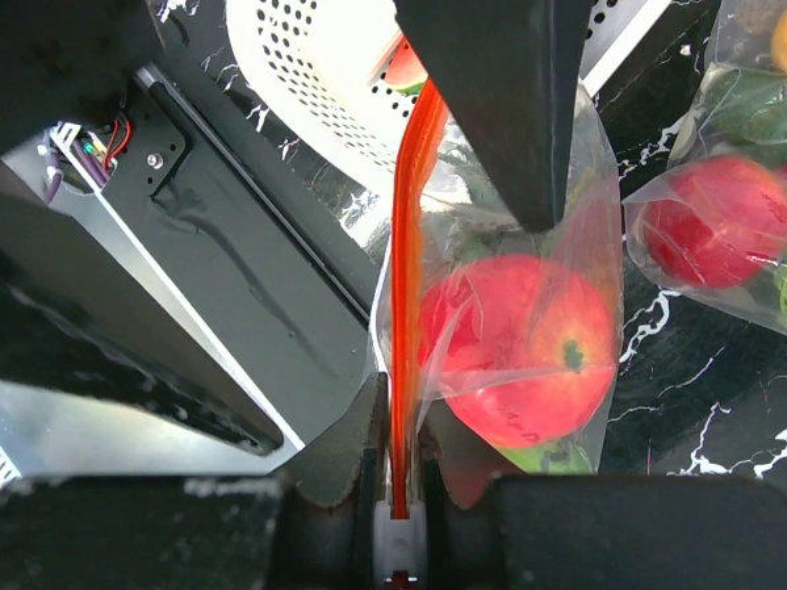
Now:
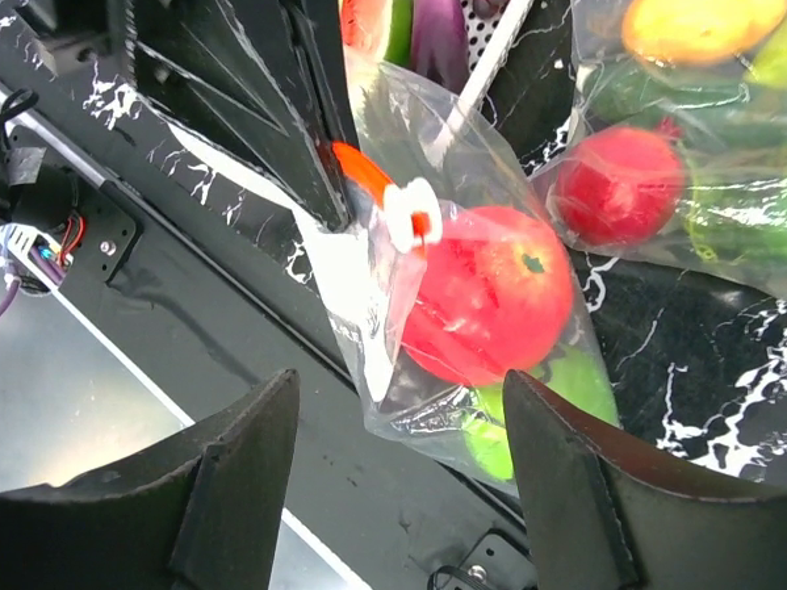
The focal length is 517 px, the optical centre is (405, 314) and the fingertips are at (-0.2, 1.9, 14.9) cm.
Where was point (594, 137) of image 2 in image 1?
[706, 165]
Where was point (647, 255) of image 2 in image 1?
[724, 302]
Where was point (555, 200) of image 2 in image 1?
[644, 225]
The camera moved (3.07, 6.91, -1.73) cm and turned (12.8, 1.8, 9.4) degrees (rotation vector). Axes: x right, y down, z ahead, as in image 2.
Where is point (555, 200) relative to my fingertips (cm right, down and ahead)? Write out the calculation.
In image 1: (644, 225)
Lens distortion: small
Without the rotation = (644, 225) rotated by (-12.8, -1.8, -9.4) degrees = (612, 306)
Parallax in y = 306 - 200 = 106 px
Pixels from centre = 306 - 314 = -8 px
Depth = (focal length · move down - pixels from centre · move ahead) / parallax = (517 · 6.91 - (-8) · (-1.73)) / 106 = (3572.47 - 13.84) / 106 = 3558.63 / 106 = 33.6 cm
Right of the camera = (x - centre x) · depth / focal length = (555 - 405) · 33.6 / 517 = 9.7 cm
Down from the camera = (y - centre y) · depth / focal length = (200 - 314) · 33.6 / 517 = -7.4 cm
From the fingertips = (right, down, depth) - fingertips = (9.7, -7.4, 33.6) - (-0.2, 1.9, 14.9) = (9.9, -9.3, 18.7) cm
Between the fingers? no
